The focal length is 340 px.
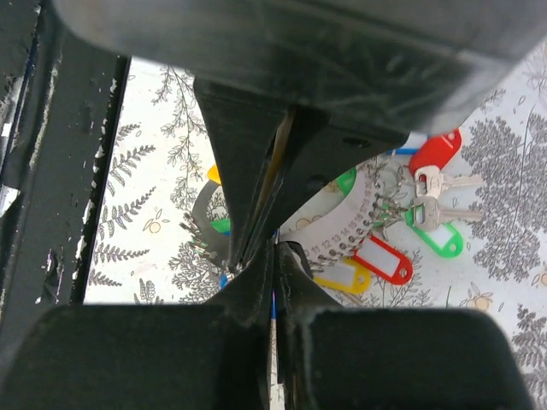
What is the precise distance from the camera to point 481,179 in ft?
0.79

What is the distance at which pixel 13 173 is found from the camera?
0.733 ft

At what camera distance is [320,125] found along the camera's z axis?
3.36 inches

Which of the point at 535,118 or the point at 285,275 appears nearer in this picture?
the point at 285,275

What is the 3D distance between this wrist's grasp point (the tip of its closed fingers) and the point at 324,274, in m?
0.09

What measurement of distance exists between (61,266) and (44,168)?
0.07m

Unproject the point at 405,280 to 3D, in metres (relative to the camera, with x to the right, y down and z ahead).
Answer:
(0.089, 0.049, 0.229)

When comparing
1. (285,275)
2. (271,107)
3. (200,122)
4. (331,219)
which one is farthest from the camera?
(200,122)

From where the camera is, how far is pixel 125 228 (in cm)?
22.4

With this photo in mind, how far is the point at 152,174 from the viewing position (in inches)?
9.06

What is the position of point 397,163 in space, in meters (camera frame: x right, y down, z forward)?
(0.087, -0.033, 0.241)

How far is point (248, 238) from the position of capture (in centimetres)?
15.1

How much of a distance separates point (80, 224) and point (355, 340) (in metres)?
0.23

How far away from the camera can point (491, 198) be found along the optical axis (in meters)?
0.24

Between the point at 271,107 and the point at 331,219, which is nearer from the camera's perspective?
the point at 271,107

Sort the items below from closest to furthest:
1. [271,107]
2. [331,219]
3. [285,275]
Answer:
[271,107]
[285,275]
[331,219]

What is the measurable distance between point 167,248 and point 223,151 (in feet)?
0.46

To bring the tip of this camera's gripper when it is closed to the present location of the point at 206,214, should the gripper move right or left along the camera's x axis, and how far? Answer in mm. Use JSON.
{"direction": "left", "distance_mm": 47}

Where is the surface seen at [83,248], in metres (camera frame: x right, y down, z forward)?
(-0.129, 0.027, 0.221)

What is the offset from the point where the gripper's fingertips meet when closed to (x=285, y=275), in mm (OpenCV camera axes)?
(3, 2, -47)

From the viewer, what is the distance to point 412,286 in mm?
229

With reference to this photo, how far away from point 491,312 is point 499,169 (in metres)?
0.10

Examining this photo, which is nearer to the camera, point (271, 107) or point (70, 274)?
point (271, 107)

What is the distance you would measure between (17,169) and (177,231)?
0.12m

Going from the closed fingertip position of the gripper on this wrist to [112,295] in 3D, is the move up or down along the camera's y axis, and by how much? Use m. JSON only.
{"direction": "down", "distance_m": 0.039}

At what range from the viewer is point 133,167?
23.0 cm

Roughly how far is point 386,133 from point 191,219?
0.559ft
